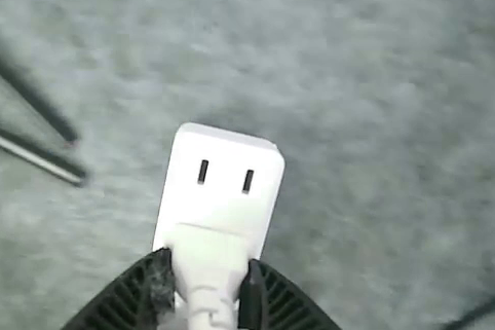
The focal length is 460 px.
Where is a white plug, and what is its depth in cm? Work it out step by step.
Pixel: (224, 175)
Edge pixels: (156, 227), (261, 251)
Apparent size = √((261 - 156)² + (251 - 227)²) = 108 px
Real size ≈ 3.1 cm
Depth = focal length × real size / apparent size = 460 × 3.1 / 108 = 13.2 cm
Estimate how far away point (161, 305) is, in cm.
11.1
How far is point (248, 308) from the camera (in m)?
0.12
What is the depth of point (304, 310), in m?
0.10
